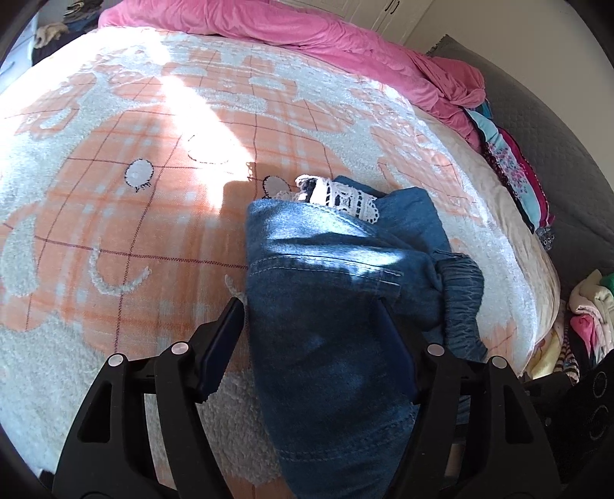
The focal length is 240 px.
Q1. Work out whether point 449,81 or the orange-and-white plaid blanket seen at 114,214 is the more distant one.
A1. Point 449,81 is the more distant one.

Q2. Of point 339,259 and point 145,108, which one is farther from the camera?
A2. Point 145,108 is further.

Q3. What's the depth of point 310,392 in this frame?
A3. Roughly 87 mm.

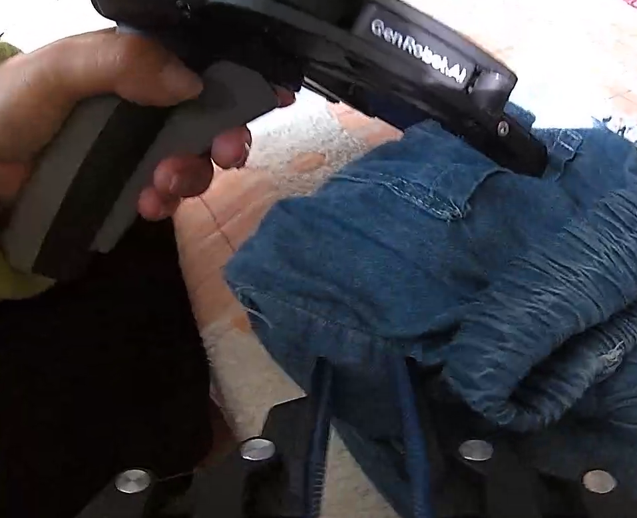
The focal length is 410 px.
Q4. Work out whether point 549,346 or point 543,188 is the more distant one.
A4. Point 543,188 is the more distant one.

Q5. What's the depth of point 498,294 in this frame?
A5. Roughly 104 mm.

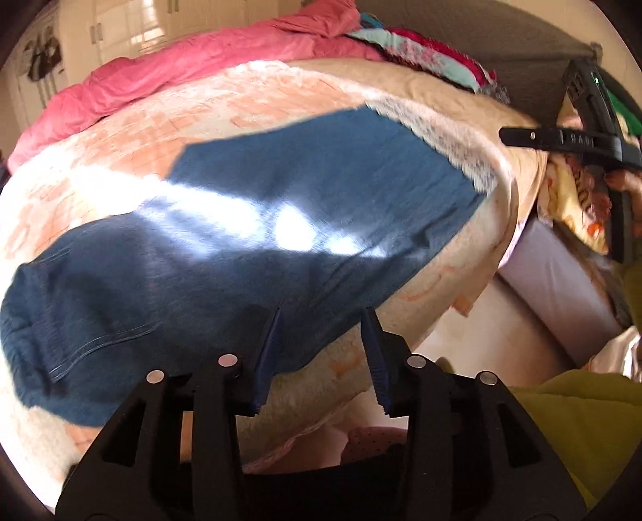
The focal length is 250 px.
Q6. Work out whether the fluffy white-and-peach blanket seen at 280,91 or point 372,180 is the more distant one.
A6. The fluffy white-and-peach blanket seen at 280,91 is the more distant one.

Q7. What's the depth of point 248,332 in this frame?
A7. Roughly 127 mm.

